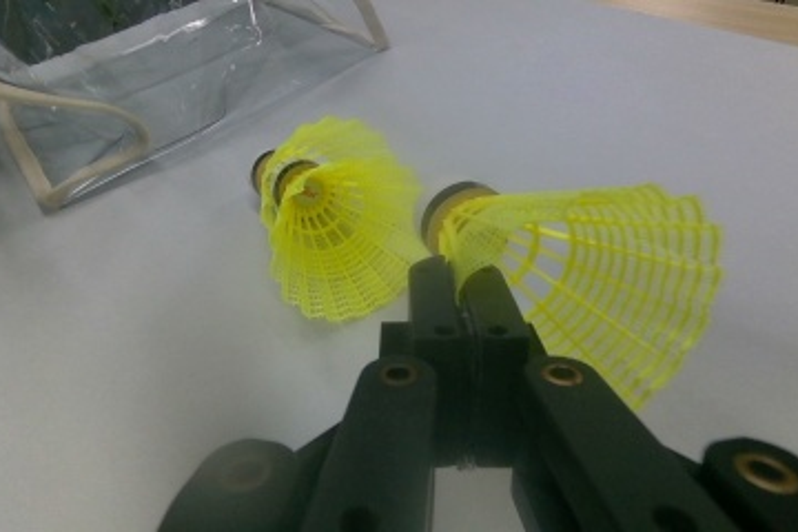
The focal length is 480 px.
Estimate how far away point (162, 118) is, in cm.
32.7
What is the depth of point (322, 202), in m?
0.215
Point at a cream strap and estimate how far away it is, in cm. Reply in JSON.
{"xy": [47, 100], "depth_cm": 22.9}
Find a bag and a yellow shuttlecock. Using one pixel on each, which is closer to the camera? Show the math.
Bag: at (111, 76), depth: about 38.7 cm
Yellow shuttlecock: at (338, 189), depth: about 21.1 cm
Depths: 21.1 < 38.7
Closer: yellow shuttlecock
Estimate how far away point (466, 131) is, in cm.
26.4
